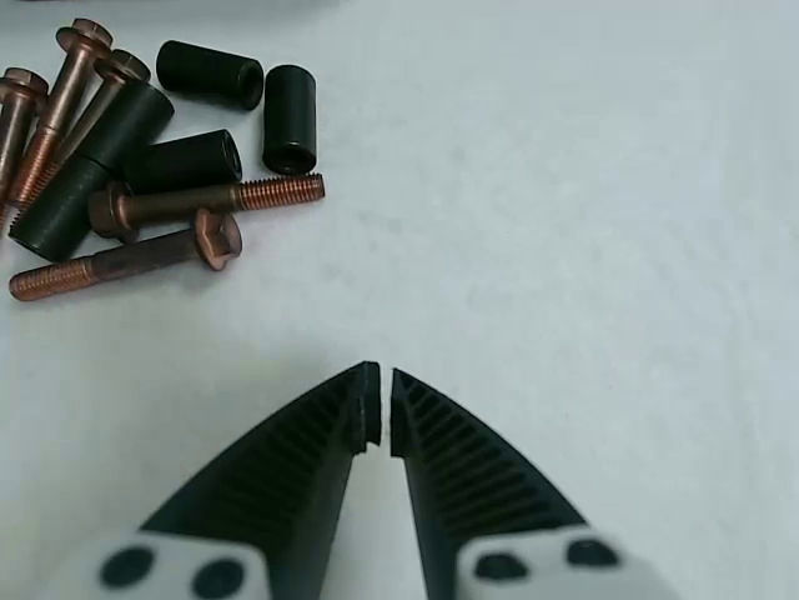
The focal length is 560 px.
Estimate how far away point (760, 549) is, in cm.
14.8
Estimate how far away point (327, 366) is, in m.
0.173
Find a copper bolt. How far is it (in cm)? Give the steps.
Location: (212, 240)
Opposite edges: (46, 266), (240, 235)
Apparent size = √((240 - 46)² + (266 - 235)²) = 196 px
Actual size ≈ 6.3 cm
Depth = focal length × actual size / apparent size = 560 × 6.3 / 196 = 18.0 cm
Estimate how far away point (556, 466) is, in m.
0.159
